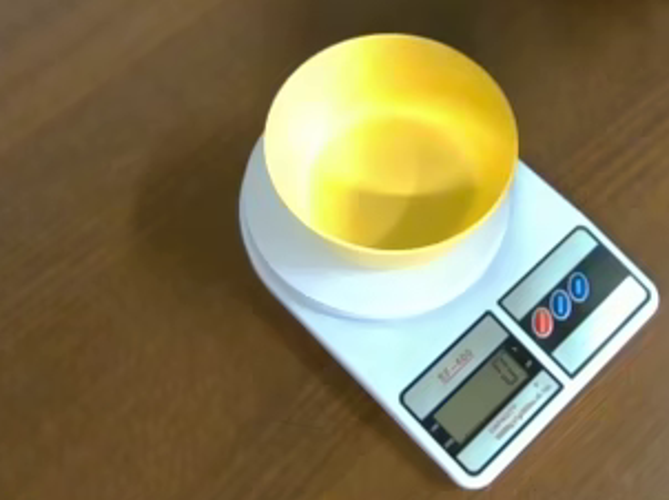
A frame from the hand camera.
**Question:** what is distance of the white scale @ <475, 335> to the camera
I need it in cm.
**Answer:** approx. 37.5 cm

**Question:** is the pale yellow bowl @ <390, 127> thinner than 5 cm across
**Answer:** no

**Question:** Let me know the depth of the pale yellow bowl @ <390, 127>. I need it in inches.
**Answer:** approx. 15.4 in

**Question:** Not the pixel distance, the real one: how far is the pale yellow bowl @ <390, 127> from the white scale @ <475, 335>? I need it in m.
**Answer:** approx. 0.122 m

